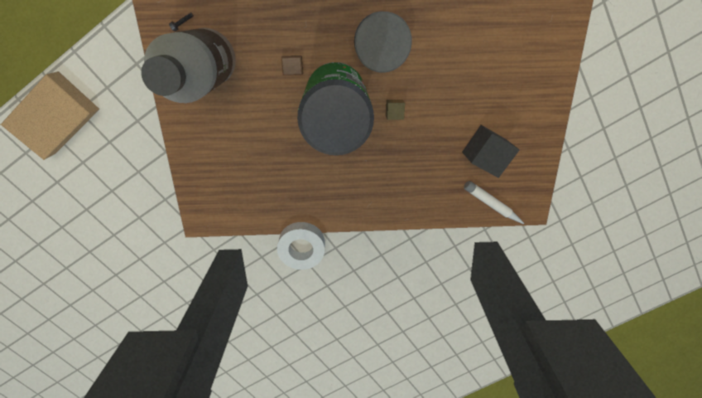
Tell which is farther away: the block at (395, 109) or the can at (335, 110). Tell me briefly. It's the block.
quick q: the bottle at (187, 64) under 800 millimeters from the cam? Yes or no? Yes.
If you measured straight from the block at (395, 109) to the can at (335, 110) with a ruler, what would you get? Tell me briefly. About 124 millimeters.
